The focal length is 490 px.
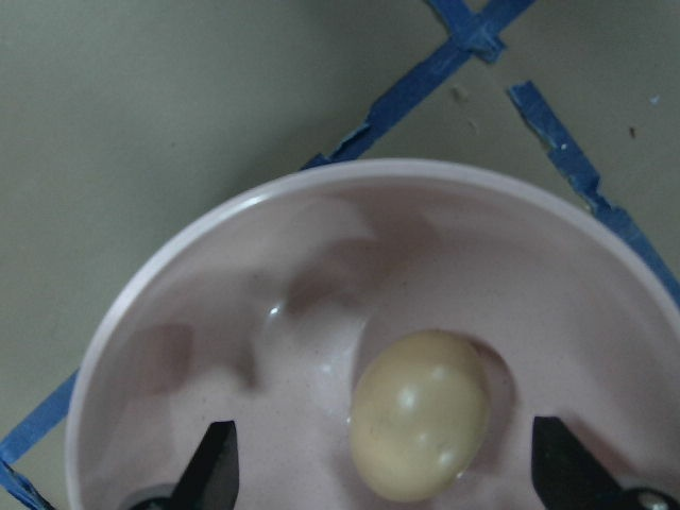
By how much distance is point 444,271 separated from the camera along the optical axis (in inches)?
6.34

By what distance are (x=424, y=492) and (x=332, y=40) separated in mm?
145

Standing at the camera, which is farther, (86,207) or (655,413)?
(86,207)

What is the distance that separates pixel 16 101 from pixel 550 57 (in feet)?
0.557

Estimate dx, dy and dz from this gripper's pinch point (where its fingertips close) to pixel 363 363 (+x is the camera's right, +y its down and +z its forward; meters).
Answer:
(-0.005, -0.020, 0.011)

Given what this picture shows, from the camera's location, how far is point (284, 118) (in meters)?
0.158

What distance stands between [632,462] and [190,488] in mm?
122

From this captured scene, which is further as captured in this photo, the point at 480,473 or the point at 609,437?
the point at 480,473

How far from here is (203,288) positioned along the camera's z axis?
0.461 feet

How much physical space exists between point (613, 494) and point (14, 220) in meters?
0.189

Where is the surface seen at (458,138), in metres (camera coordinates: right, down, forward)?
(0.037, -0.037, 0.160)

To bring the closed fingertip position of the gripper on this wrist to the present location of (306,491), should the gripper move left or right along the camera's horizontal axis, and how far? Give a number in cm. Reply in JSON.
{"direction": "left", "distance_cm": 2.5}

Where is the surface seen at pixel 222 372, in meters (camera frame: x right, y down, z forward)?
(-0.039, 0.038, 0.157)

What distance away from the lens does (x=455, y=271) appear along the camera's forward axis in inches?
6.31

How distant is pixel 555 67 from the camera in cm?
15.6

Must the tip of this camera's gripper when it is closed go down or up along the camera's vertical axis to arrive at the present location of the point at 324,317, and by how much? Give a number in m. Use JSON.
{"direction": "up", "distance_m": 0.037}

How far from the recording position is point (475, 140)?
0.160 meters

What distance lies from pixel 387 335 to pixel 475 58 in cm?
9.4

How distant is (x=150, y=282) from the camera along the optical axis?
11.9 centimetres

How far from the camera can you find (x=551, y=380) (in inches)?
6.29

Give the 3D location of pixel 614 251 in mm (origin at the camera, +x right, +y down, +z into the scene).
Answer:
(82, -1, 148)

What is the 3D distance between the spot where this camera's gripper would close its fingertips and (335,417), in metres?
0.021

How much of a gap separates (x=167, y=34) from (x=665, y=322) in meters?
0.175

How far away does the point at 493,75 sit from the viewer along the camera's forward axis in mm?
156
